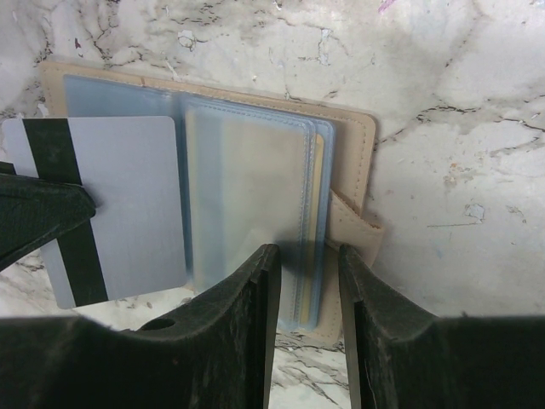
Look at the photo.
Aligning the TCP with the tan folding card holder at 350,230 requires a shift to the right.
